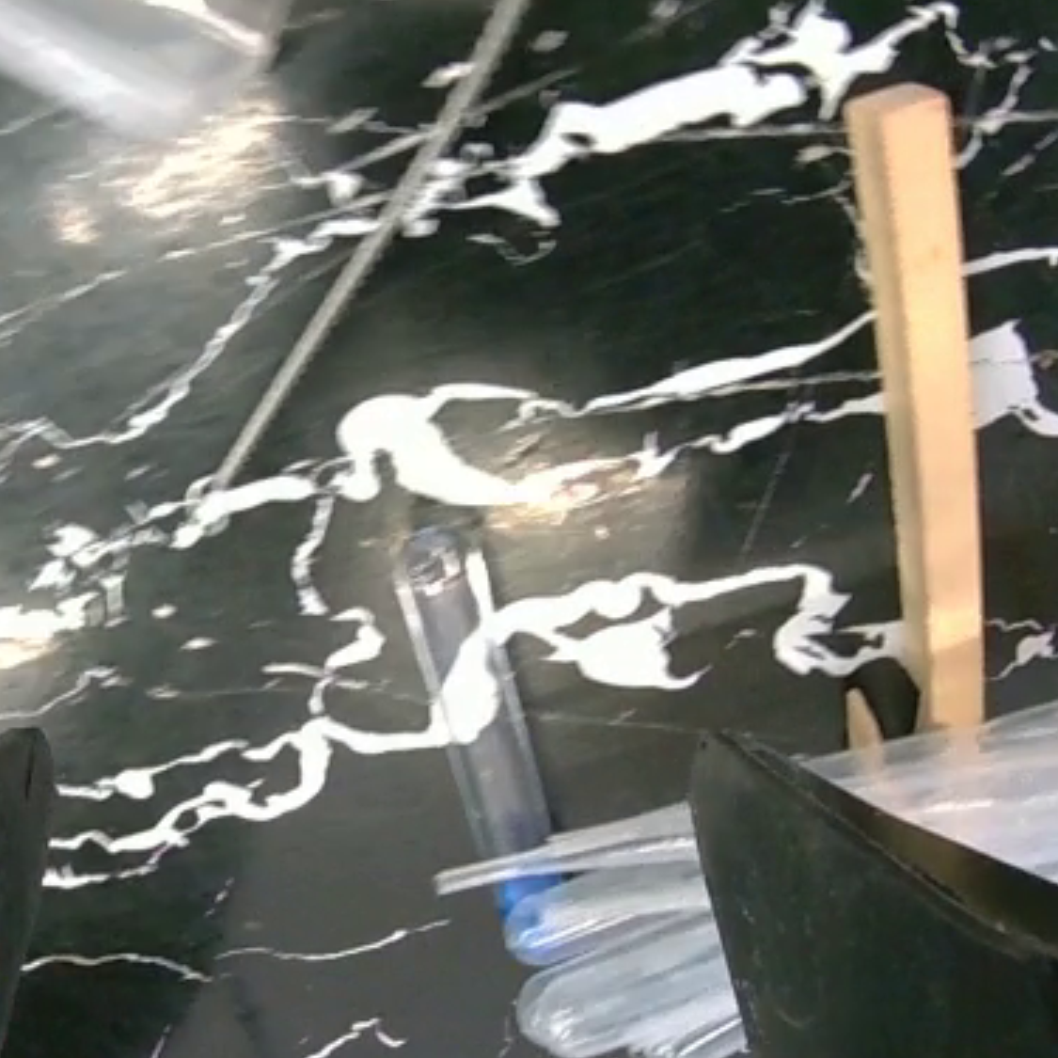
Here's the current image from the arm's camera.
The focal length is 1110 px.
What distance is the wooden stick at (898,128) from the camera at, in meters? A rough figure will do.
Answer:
Maybe 0.12 meters.
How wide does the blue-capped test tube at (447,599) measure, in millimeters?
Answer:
14 millimeters wide.
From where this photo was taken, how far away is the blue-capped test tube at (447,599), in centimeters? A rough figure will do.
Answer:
About 18 centimeters from the camera.
